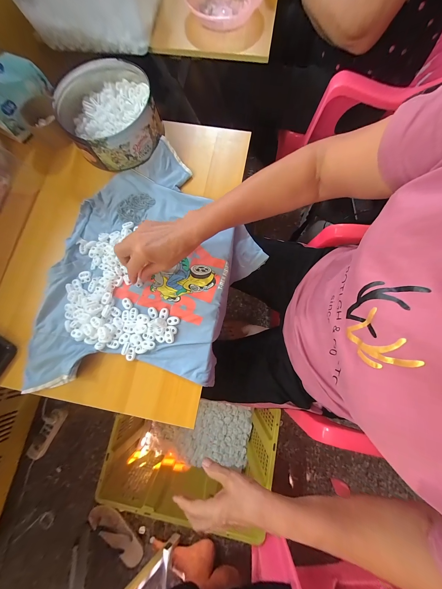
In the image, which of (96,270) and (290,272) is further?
(290,272)

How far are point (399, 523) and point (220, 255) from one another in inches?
18.35

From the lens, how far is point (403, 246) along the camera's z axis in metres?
0.180

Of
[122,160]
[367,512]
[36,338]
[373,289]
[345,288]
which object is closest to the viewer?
[373,289]

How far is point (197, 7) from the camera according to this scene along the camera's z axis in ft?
1.636

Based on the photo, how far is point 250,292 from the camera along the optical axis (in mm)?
520

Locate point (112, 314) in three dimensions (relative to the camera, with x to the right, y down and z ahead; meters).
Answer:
(-0.197, 0.036, 0.364)

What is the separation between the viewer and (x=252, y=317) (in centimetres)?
90.6

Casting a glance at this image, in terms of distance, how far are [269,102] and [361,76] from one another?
1.094 feet

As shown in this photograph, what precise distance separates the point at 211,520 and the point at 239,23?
3.285 feet

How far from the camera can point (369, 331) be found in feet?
0.640

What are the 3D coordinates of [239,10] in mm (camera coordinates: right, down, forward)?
(46, -729, 519)

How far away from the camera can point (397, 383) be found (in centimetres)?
16.9

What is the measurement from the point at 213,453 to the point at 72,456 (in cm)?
56.2

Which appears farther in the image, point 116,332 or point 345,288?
point 116,332

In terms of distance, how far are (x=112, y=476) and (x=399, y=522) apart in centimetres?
74.0

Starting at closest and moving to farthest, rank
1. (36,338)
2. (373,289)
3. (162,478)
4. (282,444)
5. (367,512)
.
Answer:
(373,289)
(367,512)
(36,338)
(162,478)
(282,444)

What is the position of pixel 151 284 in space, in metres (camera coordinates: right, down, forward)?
(-0.131, -0.019, 0.380)

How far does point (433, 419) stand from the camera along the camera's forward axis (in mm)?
148

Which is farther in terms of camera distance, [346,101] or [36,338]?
[346,101]

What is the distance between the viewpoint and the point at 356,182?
267 millimetres

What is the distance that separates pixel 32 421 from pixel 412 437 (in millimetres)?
1135

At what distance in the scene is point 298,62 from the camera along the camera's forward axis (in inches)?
23.48
